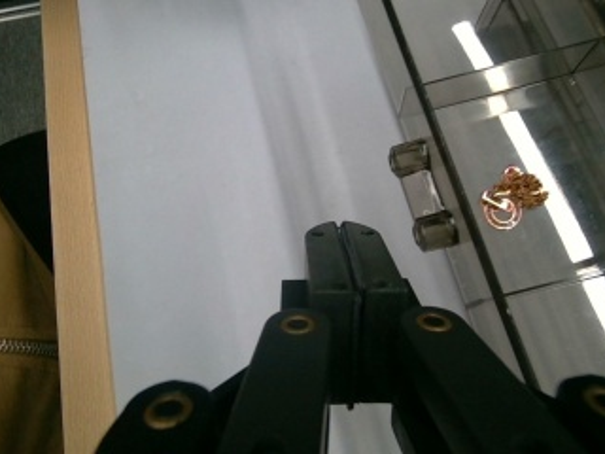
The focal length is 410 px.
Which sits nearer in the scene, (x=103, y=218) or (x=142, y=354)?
(x=142, y=354)

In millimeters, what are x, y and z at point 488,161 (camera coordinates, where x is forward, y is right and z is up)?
(215, 98, 34)

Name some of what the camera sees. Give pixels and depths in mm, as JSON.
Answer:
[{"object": "box handle", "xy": [422, 195], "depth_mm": 128}]

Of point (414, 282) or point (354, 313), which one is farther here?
point (414, 282)

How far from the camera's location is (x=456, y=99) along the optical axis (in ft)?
0.749

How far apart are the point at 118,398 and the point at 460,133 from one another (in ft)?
0.702

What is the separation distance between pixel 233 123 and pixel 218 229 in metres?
0.061

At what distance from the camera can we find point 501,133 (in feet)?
0.722

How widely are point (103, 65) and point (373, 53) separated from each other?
0.518ft

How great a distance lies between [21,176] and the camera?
1.077 ft

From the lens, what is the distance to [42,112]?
102.2 cm

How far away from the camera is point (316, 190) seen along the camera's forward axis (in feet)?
0.698

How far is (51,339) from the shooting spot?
0.241 meters

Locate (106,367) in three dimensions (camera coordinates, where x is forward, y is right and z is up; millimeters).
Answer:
(201, -96, -69)

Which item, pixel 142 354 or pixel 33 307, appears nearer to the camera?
pixel 142 354

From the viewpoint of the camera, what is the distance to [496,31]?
22.2cm

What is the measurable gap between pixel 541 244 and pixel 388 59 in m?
0.131

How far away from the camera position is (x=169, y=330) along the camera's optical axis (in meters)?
0.192
